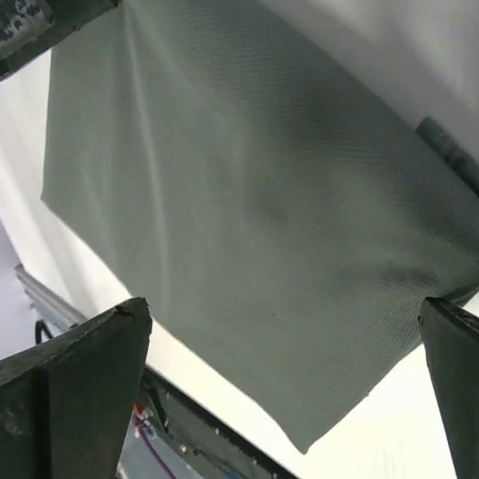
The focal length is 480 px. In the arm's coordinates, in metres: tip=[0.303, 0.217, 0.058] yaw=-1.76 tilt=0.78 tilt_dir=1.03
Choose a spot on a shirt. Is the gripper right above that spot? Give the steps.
Shirt: at (256, 199)
Going straight down, the gripper lands at: (358, 252)
Offset right in the picture ~ -0.053 m
Offset up in the picture ~ 0.001 m
Picture right, in the arm's axes = (cos(yaw), sin(yaw)) = (cos(-1.76), sin(-1.76)) = (-0.188, -0.982)
Picture up, in the arm's axes = (-sin(yaw), cos(yaw)) = (0.982, -0.188)
Move = offset right * picture right + offset up * picture up = -0.053 * (-0.188, -0.982) + 0.001 * (0.982, -0.188) = (0.011, 0.052) m
New position = tip + move = (0.303, 0.217) + (0.011, 0.052) = (0.314, 0.269) m
Length of the move = sqrt(0.011**2 + 0.052**2) = 0.053 m
Lined up (within 0.02 m)? 0.053 >= 0.02, so no
